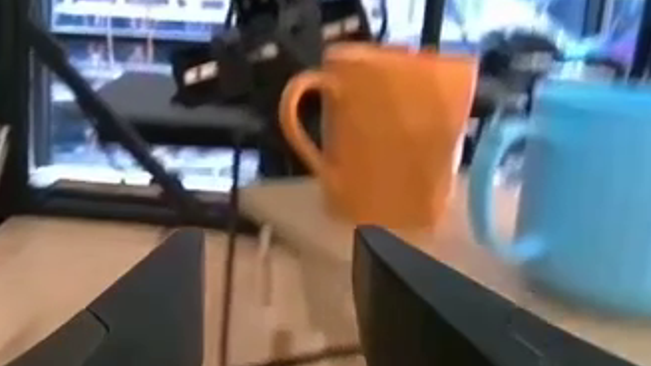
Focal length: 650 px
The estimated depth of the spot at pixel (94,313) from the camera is 0.071 m.
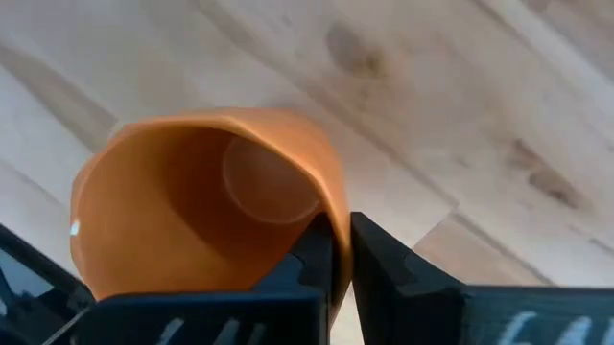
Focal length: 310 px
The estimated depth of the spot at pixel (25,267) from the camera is 0.237 m.
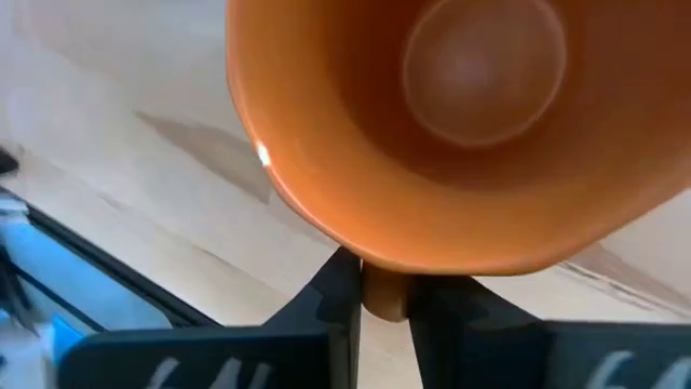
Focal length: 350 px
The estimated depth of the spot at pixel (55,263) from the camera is 0.320 m.
